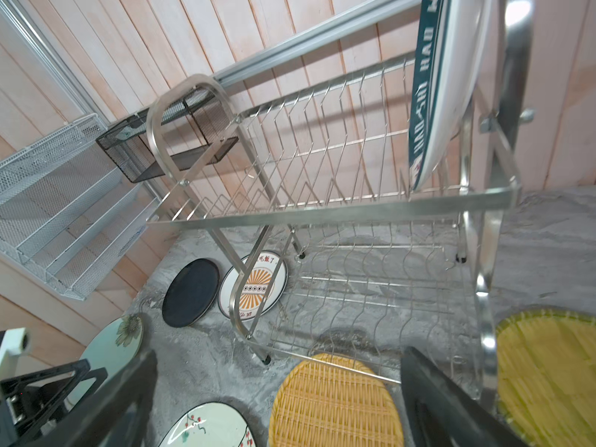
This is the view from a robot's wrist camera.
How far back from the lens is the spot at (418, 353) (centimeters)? 9.0
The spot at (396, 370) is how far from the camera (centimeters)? 38.2
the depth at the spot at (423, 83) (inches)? 10.3
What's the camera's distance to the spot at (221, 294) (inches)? 24.0
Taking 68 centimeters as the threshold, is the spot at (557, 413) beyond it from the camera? No.
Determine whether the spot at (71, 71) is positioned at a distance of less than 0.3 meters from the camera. No.
